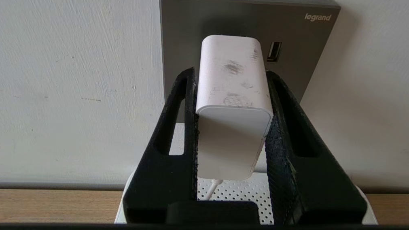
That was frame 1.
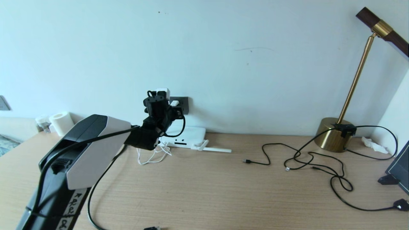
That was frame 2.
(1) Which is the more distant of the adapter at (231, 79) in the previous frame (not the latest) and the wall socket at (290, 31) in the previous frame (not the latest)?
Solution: the wall socket
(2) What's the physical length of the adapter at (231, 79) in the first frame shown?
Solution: roughly 0.07 m
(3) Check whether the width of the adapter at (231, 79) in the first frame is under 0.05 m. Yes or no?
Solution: yes
